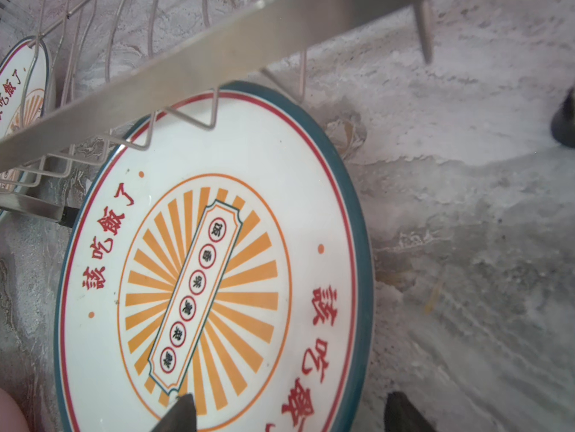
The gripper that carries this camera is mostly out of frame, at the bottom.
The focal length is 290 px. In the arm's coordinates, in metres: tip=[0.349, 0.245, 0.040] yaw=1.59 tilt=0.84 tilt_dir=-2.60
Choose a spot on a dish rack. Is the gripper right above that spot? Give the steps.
Dish rack: pixel (277, 25)
Spot straight below the gripper: (305, 402)
Gap right in the image ≈ 0.027 m (measured in the arm's xy plane; from this camera angle, the point appears left of the landing spot)
Gap up in the image ≈ 0.075 m
Image right, in the arm's axes = (cos(yaw), sin(yaw)) = (cos(1.59), sin(1.59)) = (-0.019, 1.000)
Image up, in the arm's axes = (-sin(yaw), cos(yaw)) = (-1.000, -0.019)
Move = gap right × image right + gap up × image up = 0.027 × (-0.019, 1.000) + 0.075 × (-1.000, -0.019) = (-0.076, 0.026) m
Goal = tip + move = (0.349, 0.245) + (-0.076, 0.026) = (0.273, 0.271) m
Length of the move = √((-0.076)² + 0.026²) = 0.080 m
Lined up (within 0.02 m)? 0.080 ≥ 0.02, so no
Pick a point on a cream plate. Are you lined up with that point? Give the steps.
Cream plate: pixel (214, 300)
Spot straight below the gripper: (305, 402)
Gap right in the image ≈ -0.056 m
Gap up in the image ≈ 0.036 m
Image right, in the arm's axes = (cos(yaw), sin(yaw)) = (cos(1.59), sin(1.59)) = (-0.019, 1.000)
Image up, in the arm's axes = (-sin(yaw), cos(yaw)) = (-1.000, -0.019)
Move = gap right × image right + gap up × image up = -0.056 × (-0.019, 1.000) + 0.036 × (-1.000, -0.019) = (-0.035, -0.057) m
Goal = tip + move = (0.349, 0.245) + (-0.035, -0.057) = (0.314, 0.188) m
Length of the move = √((-0.035)² + (-0.057)²) = 0.067 m
Lined up (within 0.02 m)? 0.067 ≥ 0.02, so no
